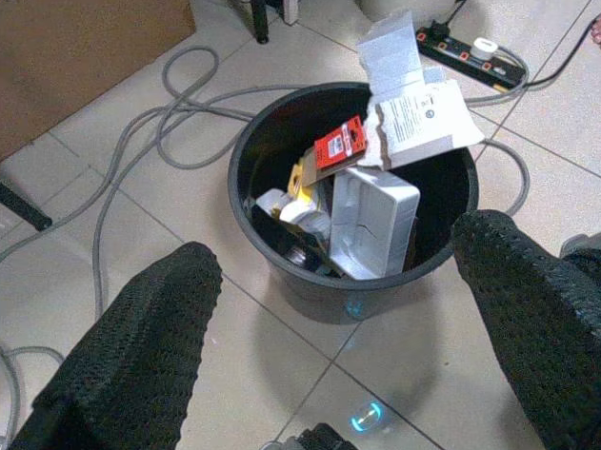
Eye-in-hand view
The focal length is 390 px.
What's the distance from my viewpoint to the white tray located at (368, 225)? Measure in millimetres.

Around 425 mm

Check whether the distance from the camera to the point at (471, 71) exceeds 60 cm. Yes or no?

Yes

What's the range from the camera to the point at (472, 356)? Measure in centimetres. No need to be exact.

Around 53 cm

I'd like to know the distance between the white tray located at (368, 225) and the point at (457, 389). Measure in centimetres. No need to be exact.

Around 27 cm

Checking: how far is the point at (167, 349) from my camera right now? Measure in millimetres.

Around 72 mm

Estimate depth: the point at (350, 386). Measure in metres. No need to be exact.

Around 0.52 m

